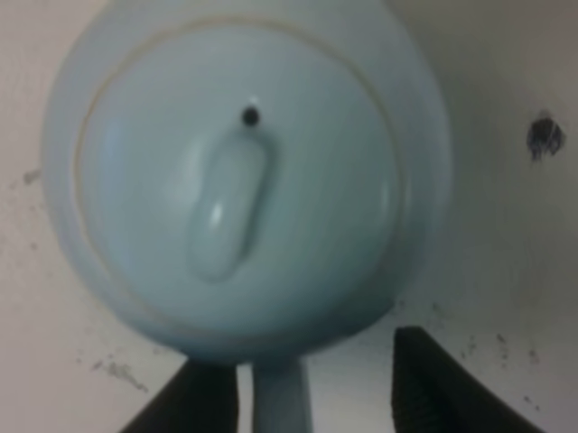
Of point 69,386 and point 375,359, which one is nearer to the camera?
point 375,359

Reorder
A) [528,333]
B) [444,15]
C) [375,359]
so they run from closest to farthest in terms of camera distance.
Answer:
[375,359], [444,15], [528,333]

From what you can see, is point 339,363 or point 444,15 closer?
point 444,15

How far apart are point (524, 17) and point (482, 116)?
0.026m

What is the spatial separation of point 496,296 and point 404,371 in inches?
2.76

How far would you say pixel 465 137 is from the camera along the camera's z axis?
149 mm

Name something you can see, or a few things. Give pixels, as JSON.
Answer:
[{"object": "blue porcelain teapot", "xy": [243, 181]}, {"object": "lid knob", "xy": [227, 211]}]

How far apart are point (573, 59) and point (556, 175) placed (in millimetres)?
31

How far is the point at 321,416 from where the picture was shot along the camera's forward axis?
0.171 metres

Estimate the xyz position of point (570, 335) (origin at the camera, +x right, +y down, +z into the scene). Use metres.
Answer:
(0.083, 0.034, 0.162)

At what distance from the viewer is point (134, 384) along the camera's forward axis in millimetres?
169

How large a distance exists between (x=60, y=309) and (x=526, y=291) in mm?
137

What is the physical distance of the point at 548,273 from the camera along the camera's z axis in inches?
6.20

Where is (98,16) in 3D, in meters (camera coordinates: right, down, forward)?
(-0.047, -0.051, 0.138)

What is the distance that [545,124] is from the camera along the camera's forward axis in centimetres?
14.7

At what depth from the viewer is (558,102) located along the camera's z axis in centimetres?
14.6

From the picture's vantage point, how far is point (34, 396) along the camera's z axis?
0.563 feet

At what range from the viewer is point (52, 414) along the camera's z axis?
0.567 ft
